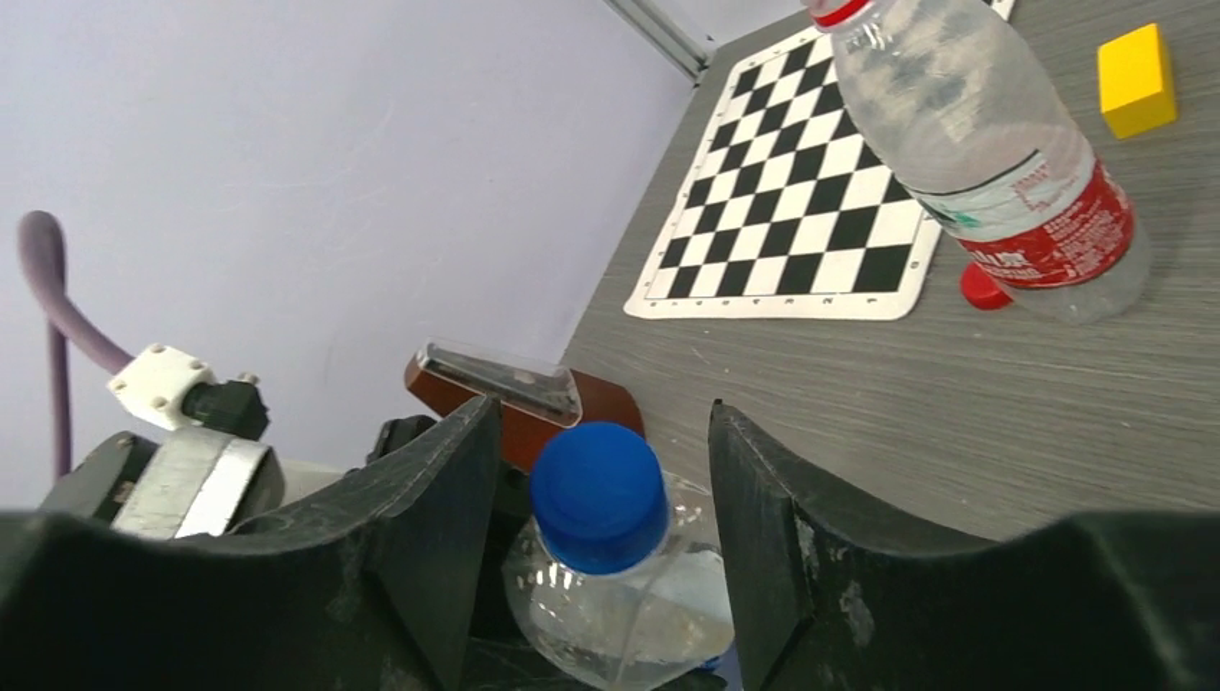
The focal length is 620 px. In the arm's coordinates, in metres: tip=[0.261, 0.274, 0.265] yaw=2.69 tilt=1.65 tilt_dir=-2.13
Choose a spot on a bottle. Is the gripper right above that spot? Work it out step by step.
Bottle: at (954, 107)
Spot straight below the gripper: (1054, 667)
Gap right in the picture ~ 0.101 m, ignoring height (the point only appears left of the landing spot because of the viewpoint)
Gap up in the picture ~ 0.124 m
Picture right, in the arm's axes = (cos(yaw), sin(yaw)) = (cos(2.69), sin(2.69)) = (-0.900, 0.436)
Picture up, in the arm's axes = (-sin(yaw), cos(yaw)) = (-0.436, -0.900)
Move = gap right * picture right + gap up * picture up = 0.101 * (-0.900, 0.436) + 0.124 * (-0.436, -0.900) = (-0.145, -0.068) m
Goal = tip + move = (0.261, 0.274) + (-0.145, -0.068) = (0.116, 0.206) m
Distance to move = sqrt((-0.145)**2 + (-0.068)**2) = 0.160 m
Lined up (within 0.02 m)? 0.160 >= 0.02, so no
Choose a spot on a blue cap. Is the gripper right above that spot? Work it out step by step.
Blue cap: at (599, 500)
Spot straight below the gripper: (1054, 667)
Gap right in the picture ~ -0.001 m
Gap up in the picture ~ -0.023 m, ignoring height (the point only appears above the landing spot because of the viewpoint)
Picture right, in the arm's axes = (cos(yaw), sin(yaw)) = (cos(2.69), sin(2.69)) = (-0.900, 0.436)
Picture up, in the arm's axes = (-sin(yaw), cos(yaw)) = (-0.436, -0.900)
Move = gap right * picture right + gap up * picture up = -0.001 * (-0.900, 0.436) + (-0.023) * (-0.436, -0.900) = (0.011, 0.020) m
Goal = tip + move = (0.261, 0.274) + (0.011, 0.020) = (0.272, 0.294) m
Distance to move = sqrt(0.011**2 + 0.020**2) = 0.023 m
Lined up (within 0.02 m)? 0.023 >= 0.02, so no
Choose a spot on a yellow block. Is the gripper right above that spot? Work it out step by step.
Yellow block: at (1132, 58)
Spot straight below the gripper: (1054, 667)
Gap right in the picture ~ 0.183 m
Gap up in the picture ~ 0.244 m
Picture right, in the arm's axes = (cos(yaw), sin(yaw)) = (cos(2.69), sin(2.69)) = (-0.900, 0.436)
Picture up, in the arm's axes = (-sin(yaw), cos(yaw)) = (-0.436, -0.900)
Move = gap right * picture right + gap up * picture up = 0.183 * (-0.900, 0.436) + 0.244 * (-0.436, -0.900) = (-0.271, -0.140) m
Goal = tip + move = (0.261, 0.274) + (-0.271, -0.140) = (-0.010, 0.134) m
Distance to move = sqrt((-0.271)**2 + (-0.140)**2) = 0.305 m
Lined up (within 0.02 m)? 0.305 >= 0.02, so no
